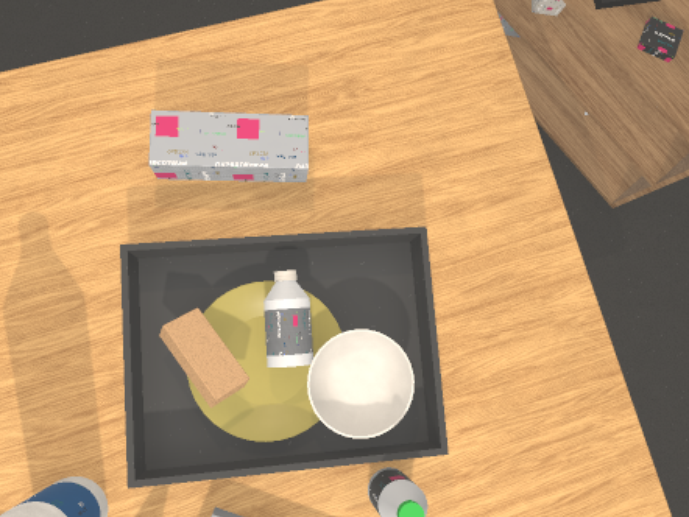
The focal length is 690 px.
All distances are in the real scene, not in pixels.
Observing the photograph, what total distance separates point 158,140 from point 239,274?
0.691ft

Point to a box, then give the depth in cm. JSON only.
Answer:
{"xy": [203, 357], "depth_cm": 87.3}

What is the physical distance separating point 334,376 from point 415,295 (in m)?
0.166

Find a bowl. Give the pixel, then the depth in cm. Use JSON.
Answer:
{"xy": [360, 383], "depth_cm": 92.8}

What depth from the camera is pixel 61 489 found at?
0.822 metres

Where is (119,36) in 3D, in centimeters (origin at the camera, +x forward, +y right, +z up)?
(195.2, -64.0, 63.2)

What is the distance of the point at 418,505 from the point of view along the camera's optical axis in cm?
79.3

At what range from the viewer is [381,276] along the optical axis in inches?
38.63

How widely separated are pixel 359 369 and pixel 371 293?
11.2 cm

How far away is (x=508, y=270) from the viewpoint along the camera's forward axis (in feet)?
3.298

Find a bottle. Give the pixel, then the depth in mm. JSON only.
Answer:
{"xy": [398, 500], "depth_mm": 815}

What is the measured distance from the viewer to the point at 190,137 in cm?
90.6

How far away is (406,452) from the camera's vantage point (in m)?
0.880

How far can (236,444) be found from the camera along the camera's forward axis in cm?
92.9

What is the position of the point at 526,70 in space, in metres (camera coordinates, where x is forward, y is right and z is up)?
(2.052, 0.550, 0.569)

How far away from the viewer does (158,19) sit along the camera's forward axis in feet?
6.464
